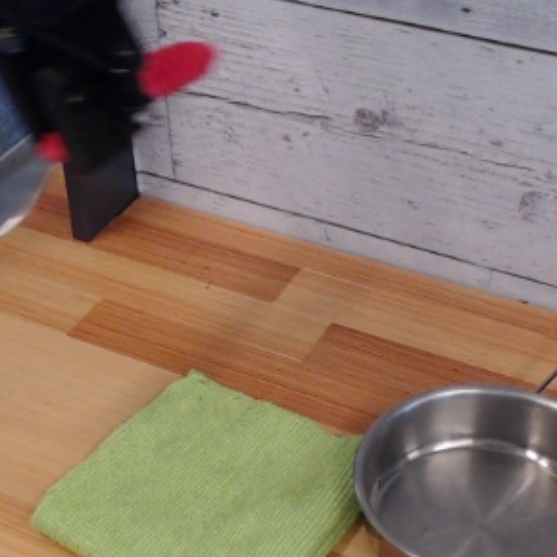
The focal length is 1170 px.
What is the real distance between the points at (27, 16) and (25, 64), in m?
0.045
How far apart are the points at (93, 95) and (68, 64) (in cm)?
1.3
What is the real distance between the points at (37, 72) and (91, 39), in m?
0.060
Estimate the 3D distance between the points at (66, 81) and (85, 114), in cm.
1.5
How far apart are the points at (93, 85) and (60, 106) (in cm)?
1.6
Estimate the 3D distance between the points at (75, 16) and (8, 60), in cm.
4.4
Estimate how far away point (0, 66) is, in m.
0.418
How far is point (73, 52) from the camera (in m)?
0.379
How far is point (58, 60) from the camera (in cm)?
40.1
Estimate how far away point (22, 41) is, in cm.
41.4
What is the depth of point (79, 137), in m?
0.411
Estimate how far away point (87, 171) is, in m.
0.430
